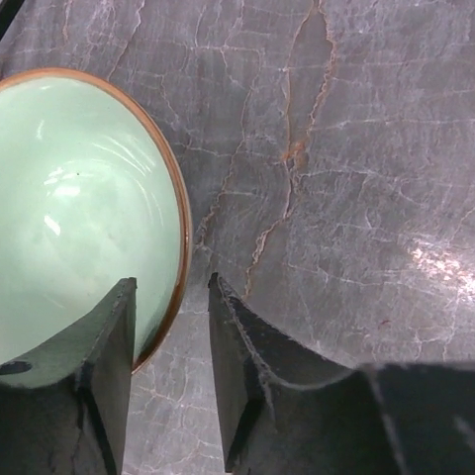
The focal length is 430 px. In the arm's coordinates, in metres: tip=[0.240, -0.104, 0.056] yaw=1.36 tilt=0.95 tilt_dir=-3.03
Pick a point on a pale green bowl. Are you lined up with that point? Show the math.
Pale green bowl: at (57, 215)
Going straight down, the gripper lands at: (172, 287)
Offset right in the picture ≈ -0.061 m
Offset up in the picture ≈ 0.027 m
Picture right, in the arm's axes = (cos(yaw), sin(yaw)) = (cos(1.36), sin(1.36)) = (0.209, 0.978)
Picture up, in the arm's axes = (-sin(yaw), cos(yaw)) = (-0.978, 0.209)
Move = offset right · picture right + offset up · picture up = -0.061 · (0.209, 0.978) + 0.027 · (-0.978, 0.209) = (-0.039, -0.054) m
Goal = tip + move = (0.240, -0.104) + (-0.039, -0.054) = (0.201, -0.158) m
Distance to move = √((-0.039)² + (-0.054)²) = 0.067 m
Lined up (within 0.02 m)? 0.067 ≥ 0.02, so no
